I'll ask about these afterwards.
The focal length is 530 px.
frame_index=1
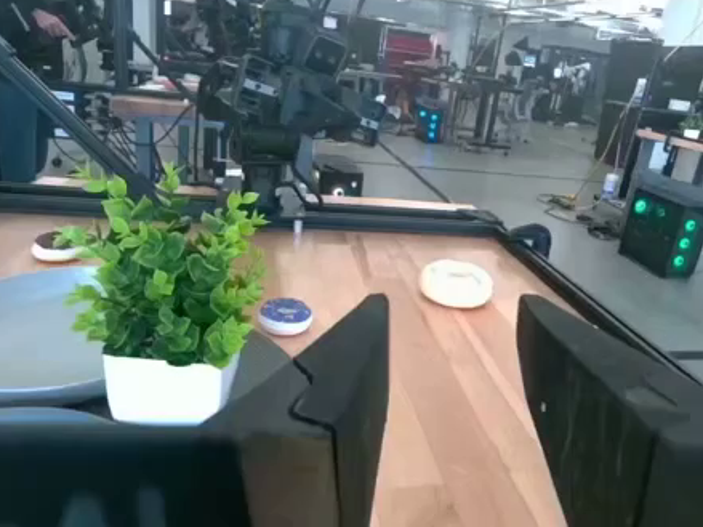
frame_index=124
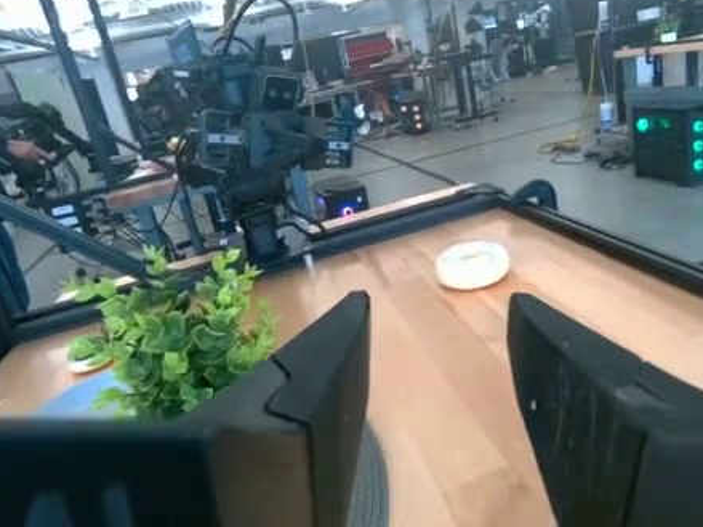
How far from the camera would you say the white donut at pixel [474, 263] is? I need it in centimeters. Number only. 57.1
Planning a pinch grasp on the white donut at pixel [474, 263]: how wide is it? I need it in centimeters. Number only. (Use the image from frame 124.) 8.1
